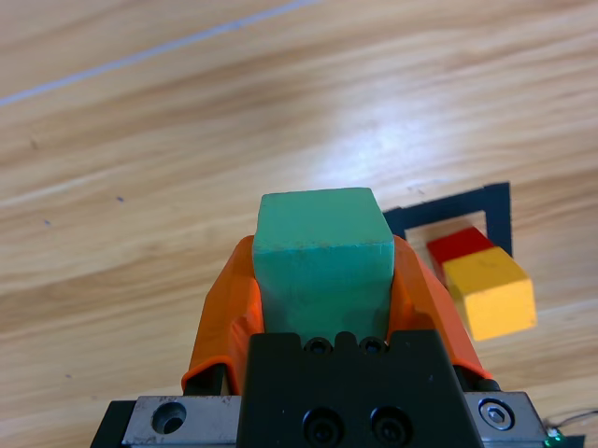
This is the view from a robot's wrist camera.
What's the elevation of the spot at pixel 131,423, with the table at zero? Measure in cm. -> 21.7
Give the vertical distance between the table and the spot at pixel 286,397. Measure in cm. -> 21.9
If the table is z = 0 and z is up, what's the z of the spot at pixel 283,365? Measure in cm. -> 21.2
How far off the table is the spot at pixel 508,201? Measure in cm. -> 0.0
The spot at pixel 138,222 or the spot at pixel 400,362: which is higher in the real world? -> spot at pixel 400,362
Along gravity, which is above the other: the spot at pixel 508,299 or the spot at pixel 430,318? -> spot at pixel 430,318
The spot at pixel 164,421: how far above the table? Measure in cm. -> 21.5
